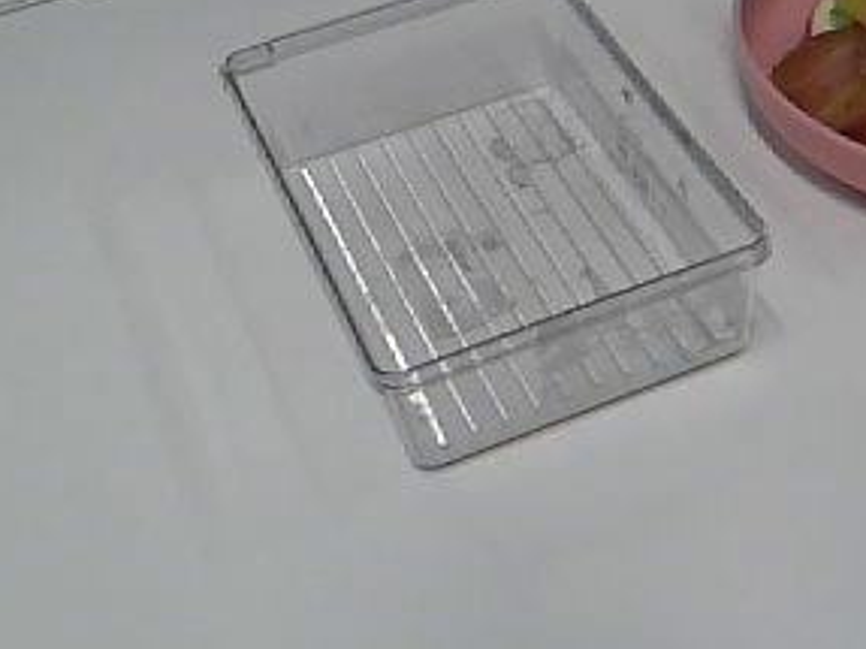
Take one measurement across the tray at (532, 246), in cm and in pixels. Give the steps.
True size ≈ 13.5 cm
Edge pixels: (325, 279), (670, 113)
Apparent size = √((670 − 325)² + (279 − 113)²) = 383 px
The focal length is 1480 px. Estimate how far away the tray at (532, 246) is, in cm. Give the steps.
Depth = focal length × true size / apparent size = 1480 × 13.5 / 383 = 52.2 cm
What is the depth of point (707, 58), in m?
0.612
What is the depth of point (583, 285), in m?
0.528
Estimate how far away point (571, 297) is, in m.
0.524
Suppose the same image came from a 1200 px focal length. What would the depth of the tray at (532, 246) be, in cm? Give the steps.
Depth = focal length × true size / apparent size = 1200 × 13.5 / 383 = 42.3 cm
